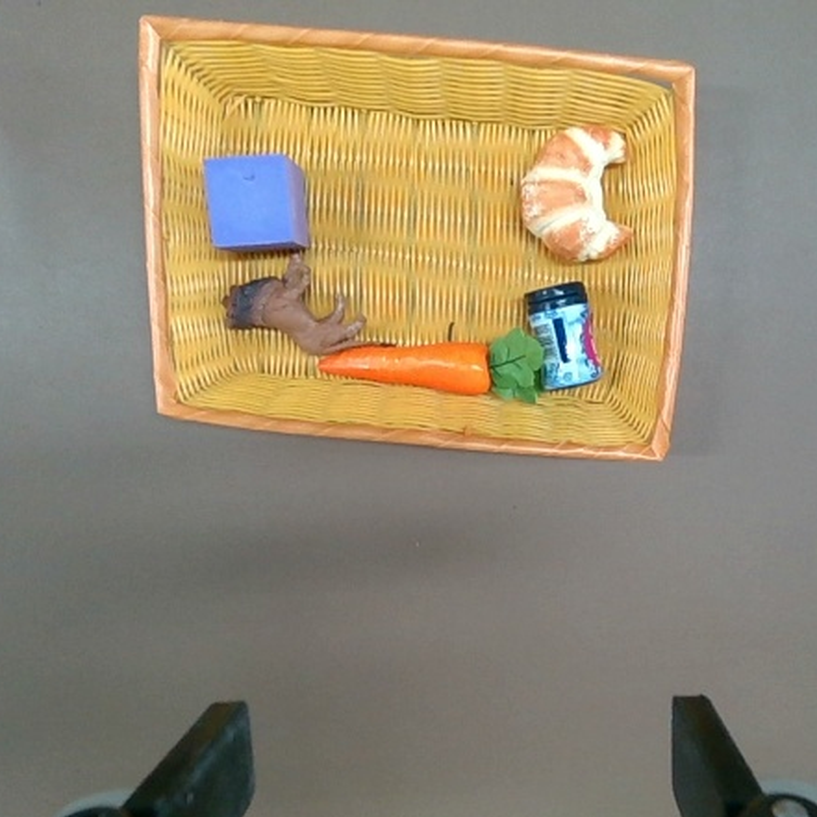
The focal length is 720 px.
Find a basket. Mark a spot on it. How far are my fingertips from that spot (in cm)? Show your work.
Where the fingertips would meet: pixel (464, 708), depth: about 16.4 cm
Basket: pixel (415, 134), depth: about 56.7 cm
Forward = object depth - fingertip depth = 56.7 - 16.4 = 40.3 cm
Right of the fingertips: about -6.5 cm
Down from the fingertips: about -30.9 cm
Distance = sqrt(forward^2 + right^2 + down^2) = sqrt(40.3^2 + (-6.5)^2 + (-30.9)^2) = 51.2 cm
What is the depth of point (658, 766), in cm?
65.1
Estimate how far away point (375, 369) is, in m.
0.578
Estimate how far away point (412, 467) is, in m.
0.611
